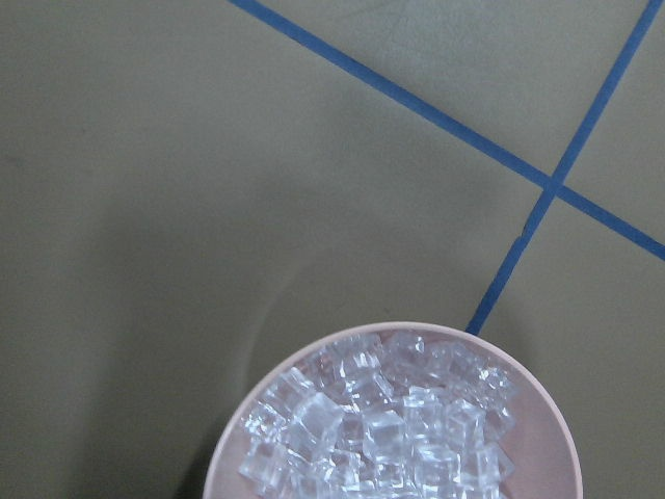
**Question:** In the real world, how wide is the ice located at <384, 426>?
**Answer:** About 2.3 cm

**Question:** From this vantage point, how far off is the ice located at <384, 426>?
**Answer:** About 28.2 cm

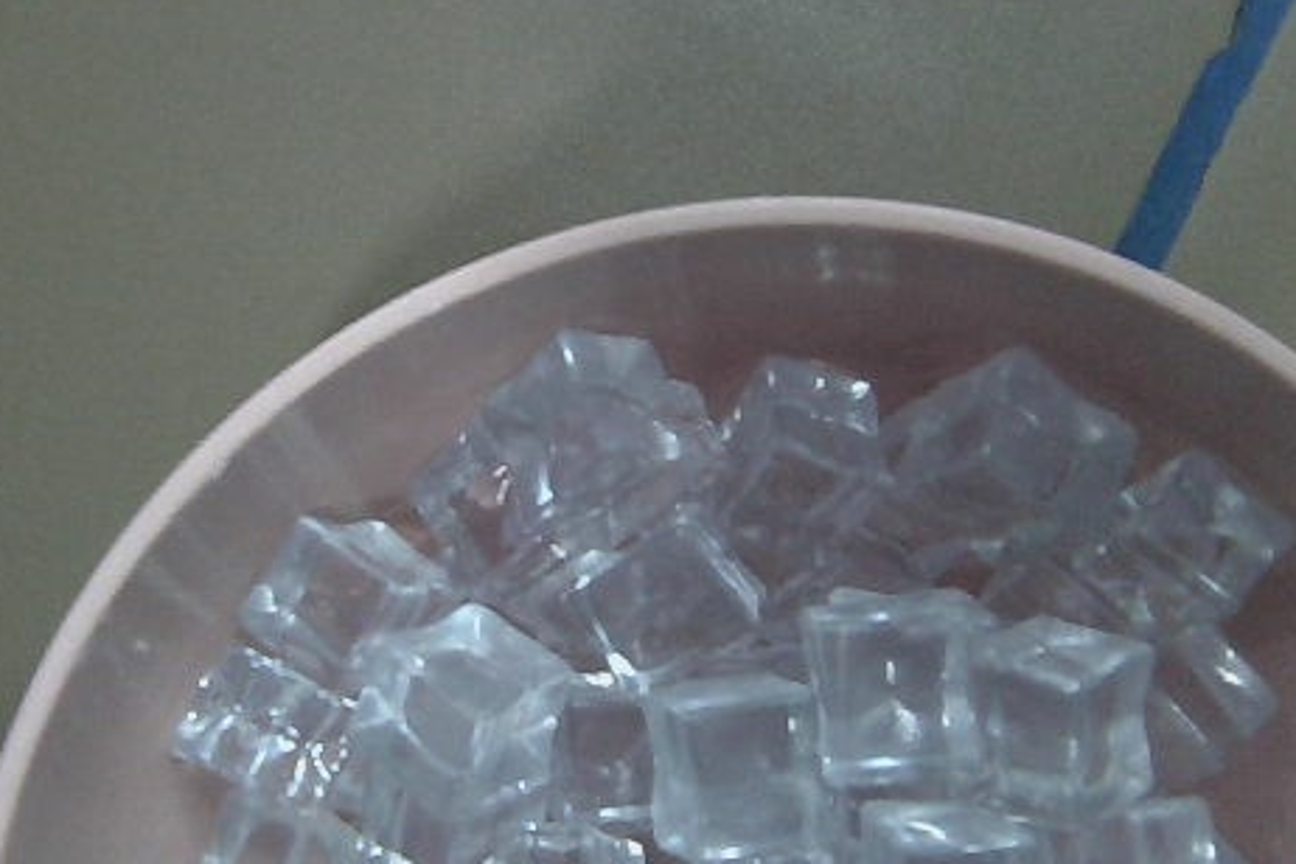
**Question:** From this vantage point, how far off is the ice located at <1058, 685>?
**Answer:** About 18.2 cm

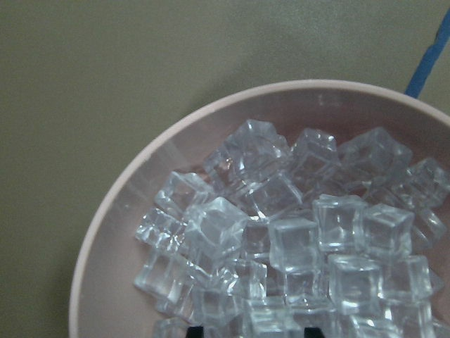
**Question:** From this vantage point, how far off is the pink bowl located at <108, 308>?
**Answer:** About 15.7 cm

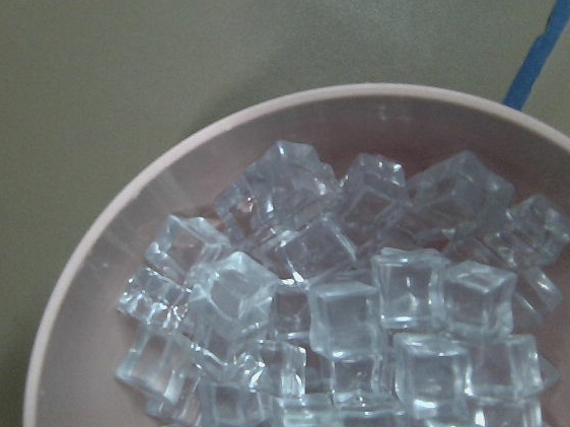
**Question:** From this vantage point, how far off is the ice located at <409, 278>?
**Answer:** About 16.6 cm

